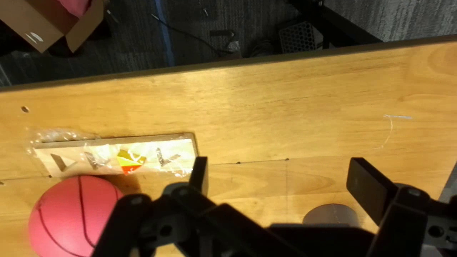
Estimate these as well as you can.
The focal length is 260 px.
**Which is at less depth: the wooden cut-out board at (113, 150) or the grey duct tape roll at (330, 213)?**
The wooden cut-out board

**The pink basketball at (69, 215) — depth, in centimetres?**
31.7 centimetres

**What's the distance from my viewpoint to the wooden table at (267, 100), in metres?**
0.315 metres

